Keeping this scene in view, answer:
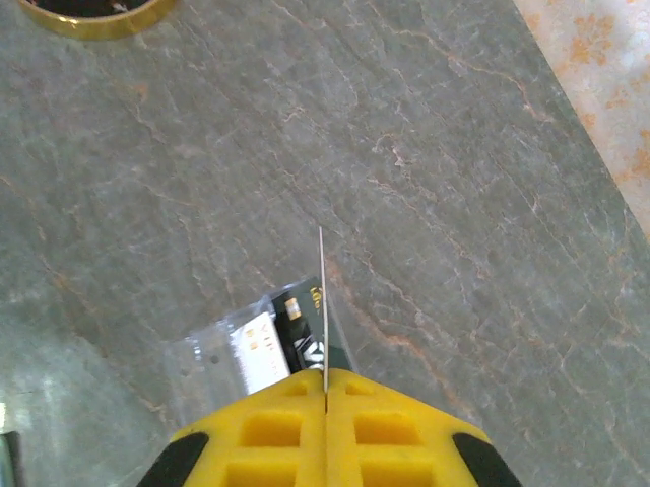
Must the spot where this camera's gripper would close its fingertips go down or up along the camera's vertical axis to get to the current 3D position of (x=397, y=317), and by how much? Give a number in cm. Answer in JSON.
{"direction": "down", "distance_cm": 2.8}

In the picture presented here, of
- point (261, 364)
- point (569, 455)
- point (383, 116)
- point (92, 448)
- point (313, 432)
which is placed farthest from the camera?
point (383, 116)

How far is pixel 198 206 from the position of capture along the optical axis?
33.2 centimetres

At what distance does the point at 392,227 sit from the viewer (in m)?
0.35

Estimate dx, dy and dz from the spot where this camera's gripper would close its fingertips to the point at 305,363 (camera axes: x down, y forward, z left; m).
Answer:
(0.033, 0.127, 0.014)

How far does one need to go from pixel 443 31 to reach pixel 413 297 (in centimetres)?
30.3

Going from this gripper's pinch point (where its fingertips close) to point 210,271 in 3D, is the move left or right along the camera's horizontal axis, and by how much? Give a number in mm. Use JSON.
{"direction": "left", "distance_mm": 95}

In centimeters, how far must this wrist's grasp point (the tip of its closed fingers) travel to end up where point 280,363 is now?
12.8

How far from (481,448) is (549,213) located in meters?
0.38

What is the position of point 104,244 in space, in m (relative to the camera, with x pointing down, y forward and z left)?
(0.003, 0.312, 0.178)

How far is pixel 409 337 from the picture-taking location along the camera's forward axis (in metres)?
0.32

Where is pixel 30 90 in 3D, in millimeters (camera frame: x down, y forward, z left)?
(-131, 345, 262)

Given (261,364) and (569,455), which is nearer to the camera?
(261,364)

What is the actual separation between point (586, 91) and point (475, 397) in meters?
0.34

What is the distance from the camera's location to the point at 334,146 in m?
0.37

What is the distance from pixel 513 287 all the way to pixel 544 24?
1.054 feet

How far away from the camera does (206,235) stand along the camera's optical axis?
0.33 metres

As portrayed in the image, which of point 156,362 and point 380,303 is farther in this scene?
point 380,303

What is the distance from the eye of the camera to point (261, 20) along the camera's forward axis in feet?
1.33

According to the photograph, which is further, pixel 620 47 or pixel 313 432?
pixel 620 47

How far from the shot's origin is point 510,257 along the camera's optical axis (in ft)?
1.17

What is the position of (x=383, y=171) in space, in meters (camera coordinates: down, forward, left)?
(-0.063, 0.367, -0.050)

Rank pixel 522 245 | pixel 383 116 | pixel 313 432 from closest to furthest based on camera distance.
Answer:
pixel 313 432
pixel 522 245
pixel 383 116

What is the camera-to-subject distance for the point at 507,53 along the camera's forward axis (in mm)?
439

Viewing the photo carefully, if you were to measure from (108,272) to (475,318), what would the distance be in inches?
11.78

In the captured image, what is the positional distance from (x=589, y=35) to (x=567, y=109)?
0.07 m

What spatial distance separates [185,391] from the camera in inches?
11.25
